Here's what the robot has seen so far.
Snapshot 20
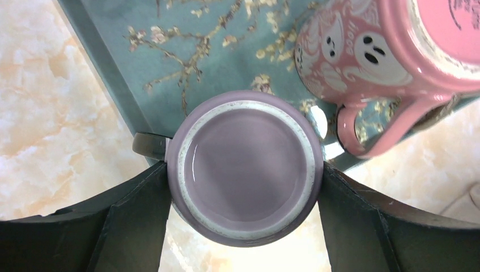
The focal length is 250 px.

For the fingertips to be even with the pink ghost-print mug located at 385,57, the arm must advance twenty-five millimetres.
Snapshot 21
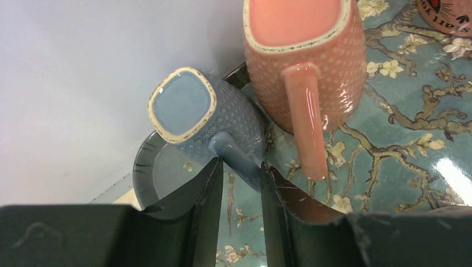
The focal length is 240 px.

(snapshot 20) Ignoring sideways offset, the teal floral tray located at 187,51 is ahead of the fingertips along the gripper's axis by one hundred four millimetres.
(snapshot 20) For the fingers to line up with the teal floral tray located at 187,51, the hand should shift forty-seven millimetres to the left.
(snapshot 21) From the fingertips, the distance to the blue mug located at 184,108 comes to forty-eight millimetres.
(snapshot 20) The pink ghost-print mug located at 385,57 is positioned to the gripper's right.
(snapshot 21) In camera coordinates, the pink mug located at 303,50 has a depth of one hundred seven millimetres.
